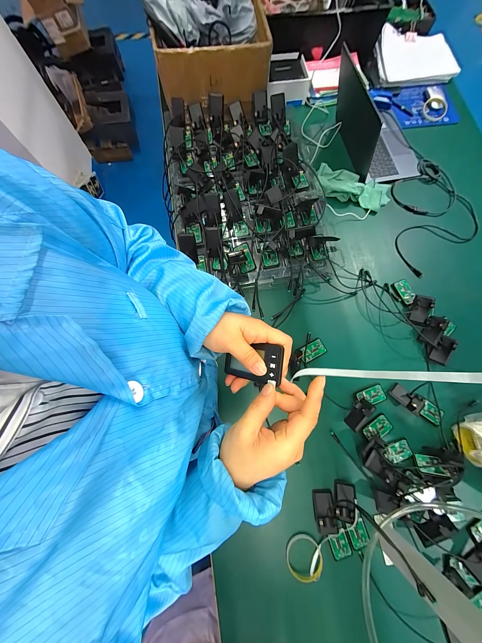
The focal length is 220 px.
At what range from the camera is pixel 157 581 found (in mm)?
246

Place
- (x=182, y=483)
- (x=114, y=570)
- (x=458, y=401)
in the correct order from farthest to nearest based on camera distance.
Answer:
(x=458, y=401) > (x=182, y=483) > (x=114, y=570)

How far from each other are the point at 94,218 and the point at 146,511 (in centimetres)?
29.3

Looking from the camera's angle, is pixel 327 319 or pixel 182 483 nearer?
pixel 182 483

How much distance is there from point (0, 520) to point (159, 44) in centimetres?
106.6

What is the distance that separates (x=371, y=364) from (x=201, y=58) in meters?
1.003

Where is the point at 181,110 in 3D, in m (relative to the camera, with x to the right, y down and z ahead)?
(-0.187, -0.662, 0.702)

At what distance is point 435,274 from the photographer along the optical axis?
736mm

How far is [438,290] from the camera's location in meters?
0.717

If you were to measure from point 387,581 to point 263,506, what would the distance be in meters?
0.634

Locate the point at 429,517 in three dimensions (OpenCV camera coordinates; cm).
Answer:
(44.6, 46.3, 52.7)

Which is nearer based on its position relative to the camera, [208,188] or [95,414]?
[95,414]

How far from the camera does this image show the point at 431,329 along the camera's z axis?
63.4 cm

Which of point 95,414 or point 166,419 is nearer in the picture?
point 95,414

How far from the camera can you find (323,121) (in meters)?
0.868

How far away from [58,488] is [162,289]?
0.210m

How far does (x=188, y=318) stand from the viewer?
10.64 inches

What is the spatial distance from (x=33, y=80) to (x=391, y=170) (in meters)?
1.642

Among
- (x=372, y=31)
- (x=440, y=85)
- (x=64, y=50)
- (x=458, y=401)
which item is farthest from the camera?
(x=64, y=50)

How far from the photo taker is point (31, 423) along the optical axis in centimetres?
15.6

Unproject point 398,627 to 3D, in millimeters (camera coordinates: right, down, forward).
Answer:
(338, 656, 479)

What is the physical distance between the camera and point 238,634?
61.9cm

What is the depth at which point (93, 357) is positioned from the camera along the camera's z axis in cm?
16.7
